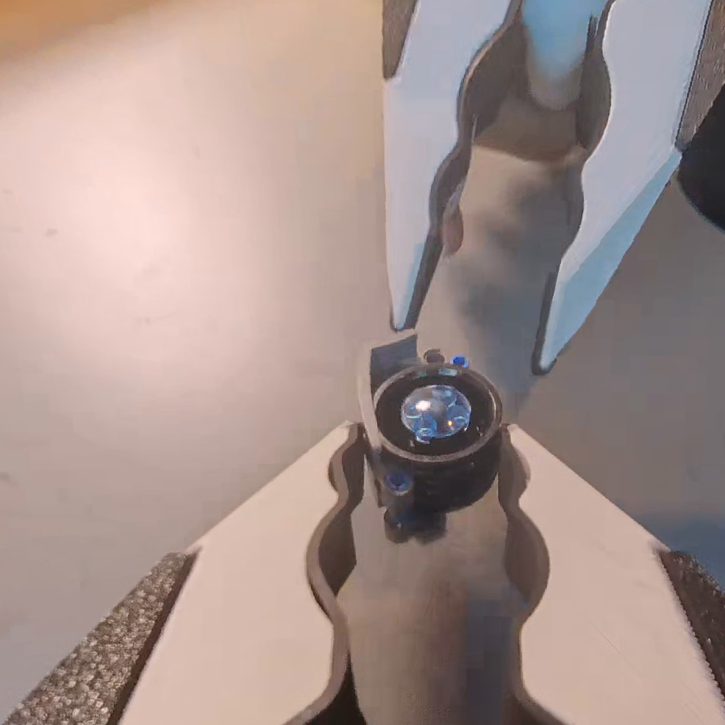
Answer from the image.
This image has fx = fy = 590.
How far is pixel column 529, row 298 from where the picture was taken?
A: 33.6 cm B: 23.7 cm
B
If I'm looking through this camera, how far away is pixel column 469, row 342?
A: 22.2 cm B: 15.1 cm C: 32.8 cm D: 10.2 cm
A
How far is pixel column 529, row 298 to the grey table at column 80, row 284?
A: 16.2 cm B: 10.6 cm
A
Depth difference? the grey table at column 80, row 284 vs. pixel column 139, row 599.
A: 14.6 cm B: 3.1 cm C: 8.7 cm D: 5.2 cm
A
